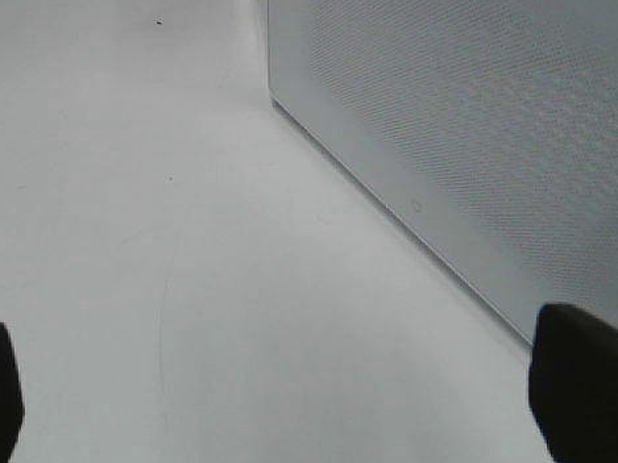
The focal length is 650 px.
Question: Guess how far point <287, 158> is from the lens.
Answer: Close to 513mm.

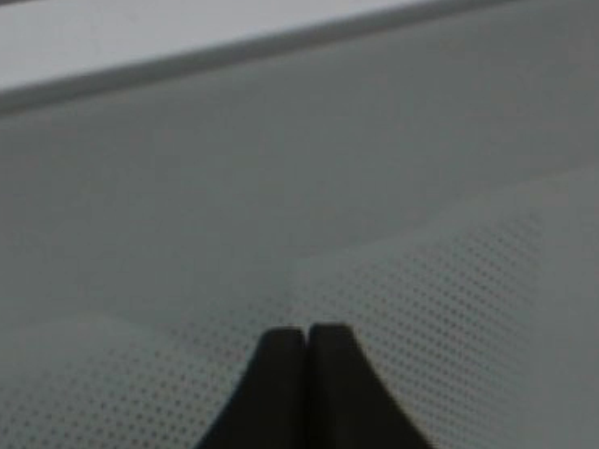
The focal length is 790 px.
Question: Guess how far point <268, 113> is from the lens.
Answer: Close to 109mm.

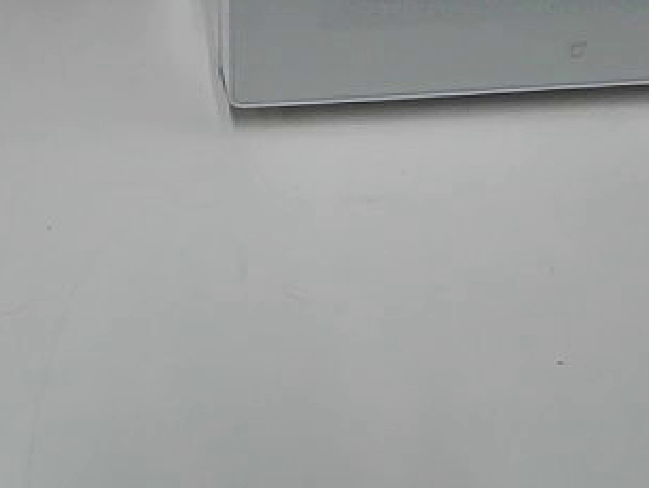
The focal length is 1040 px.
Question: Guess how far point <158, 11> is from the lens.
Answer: Close to 616mm.

